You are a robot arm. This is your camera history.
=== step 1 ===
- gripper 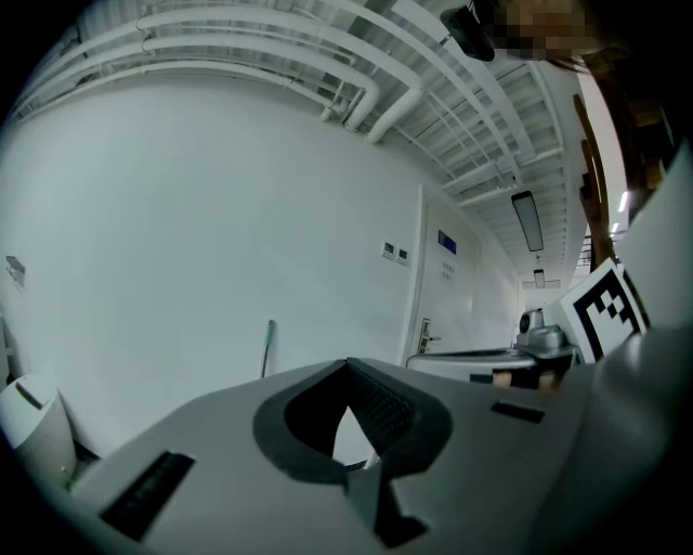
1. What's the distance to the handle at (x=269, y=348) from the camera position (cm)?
In this image, the depth of the handle at (x=269, y=348) is roughly 60.5 cm.
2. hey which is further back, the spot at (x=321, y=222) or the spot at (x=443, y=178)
Checking the spot at (x=321, y=222) against the spot at (x=443, y=178), the farther from the camera turns out to be the spot at (x=443, y=178).
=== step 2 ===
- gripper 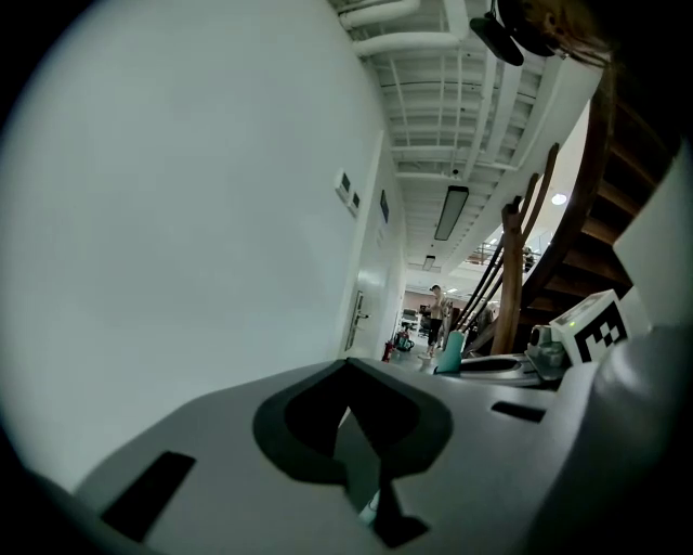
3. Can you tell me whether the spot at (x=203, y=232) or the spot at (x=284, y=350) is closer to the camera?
Between the spot at (x=284, y=350) and the spot at (x=203, y=232), the nearer to the camera turns out to be the spot at (x=203, y=232).
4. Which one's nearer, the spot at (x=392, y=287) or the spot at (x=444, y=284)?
In the depth comparison of the spot at (x=392, y=287) and the spot at (x=444, y=284), the closer one is the spot at (x=392, y=287).
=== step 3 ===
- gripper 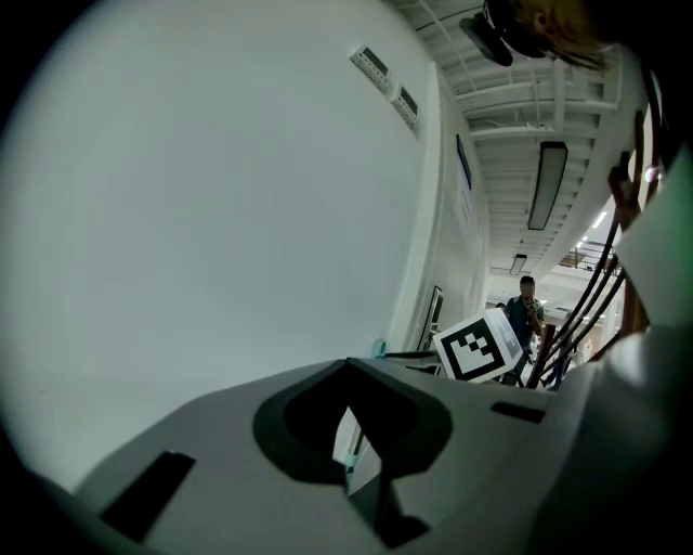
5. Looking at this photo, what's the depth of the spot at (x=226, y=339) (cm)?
Measured from the camera, the spot at (x=226, y=339) is 12.1 cm away.
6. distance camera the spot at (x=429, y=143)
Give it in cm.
The camera is separated from the spot at (x=429, y=143) by 30.9 cm.
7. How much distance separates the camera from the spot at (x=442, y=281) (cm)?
The distance from the camera to the spot at (x=442, y=281) is 46.0 cm.
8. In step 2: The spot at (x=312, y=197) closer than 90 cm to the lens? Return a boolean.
True
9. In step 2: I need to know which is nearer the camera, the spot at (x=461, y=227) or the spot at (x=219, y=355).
Of the spot at (x=461, y=227) and the spot at (x=219, y=355), the one in front from the camera's view is the spot at (x=219, y=355).
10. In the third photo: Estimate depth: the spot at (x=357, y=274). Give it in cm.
The depth of the spot at (x=357, y=274) is 21.8 cm.
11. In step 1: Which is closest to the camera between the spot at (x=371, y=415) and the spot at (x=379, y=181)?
Comparing the spot at (x=371, y=415) and the spot at (x=379, y=181), the smaller distance from the camera belongs to the spot at (x=371, y=415).
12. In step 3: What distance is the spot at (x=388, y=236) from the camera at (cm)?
The spot at (x=388, y=236) is at a depth of 25.1 cm.
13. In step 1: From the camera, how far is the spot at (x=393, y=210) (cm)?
As far as I can tell, the spot at (x=393, y=210) is 96.4 cm from the camera.
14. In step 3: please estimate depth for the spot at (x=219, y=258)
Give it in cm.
Relative to the camera, the spot at (x=219, y=258) sits at a depth of 11.2 cm.
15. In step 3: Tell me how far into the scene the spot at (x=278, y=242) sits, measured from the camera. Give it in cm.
The camera sees the spot at (x=278, y=242) at a depth of 14.3 cm.
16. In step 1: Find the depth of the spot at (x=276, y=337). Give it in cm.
Along the camera's viewing axis, the spot at (x=276, y=337) is 62.4 cm out.
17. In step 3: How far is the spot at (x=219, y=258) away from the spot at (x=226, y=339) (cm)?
Measured in 3D, the distance from the spot at (x=219, y=258) to the spot at (x=226, y=339) is 7.1 cm.
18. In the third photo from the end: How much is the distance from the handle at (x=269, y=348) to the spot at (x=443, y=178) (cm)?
A straight line from the handle at (x=269, y=348) to the spot at (x=443, y=178) would be 194.9 cm long.
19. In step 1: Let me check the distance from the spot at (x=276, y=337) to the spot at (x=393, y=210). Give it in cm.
The spot at (x=276, y=337) and the spot at (x=393, y=210) sit about 95.1 cm from each other.
